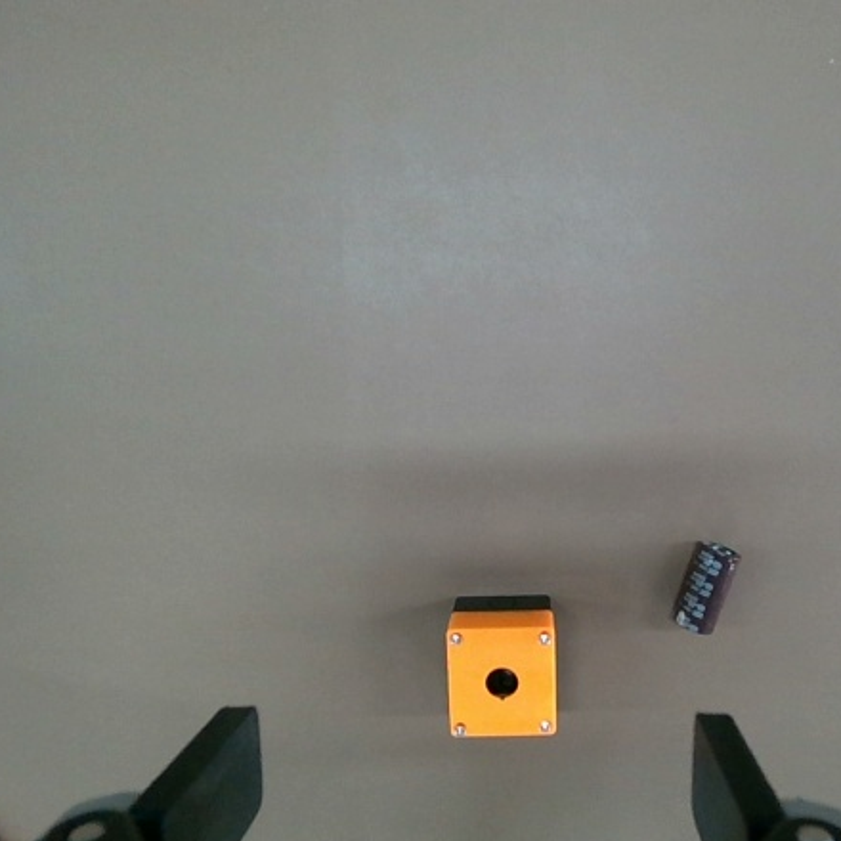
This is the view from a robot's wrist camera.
If the end effector travels 61 cm straight along where it's pointed, does it stop short of the small black cylinder? True or false?

false

Which way, and how far, should the hand shift sideways to be centered on the small black cylinder?

The lateral shift required before the jaws line up with the small black cylinder is 13.9 cm to the right.

